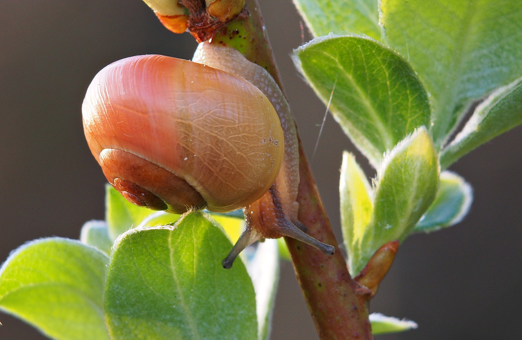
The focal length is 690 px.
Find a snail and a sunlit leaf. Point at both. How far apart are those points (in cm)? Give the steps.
Snail: pixel (196, 141), depth ≈ 6.8 cm
Sunlit leaf: pixel (400, 195), depth ≈ 6.9 cm
Gap across the image ≈ 2.1 cm
Depth gap = 6.9 − 6.8 = 0.1 cm
Distance = √(gap across the image² + depth gap²) = √(2.1² + 0.1²) = 2.1 cm
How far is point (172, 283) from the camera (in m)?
0.066
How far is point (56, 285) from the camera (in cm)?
7.6
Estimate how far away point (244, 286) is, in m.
0.069
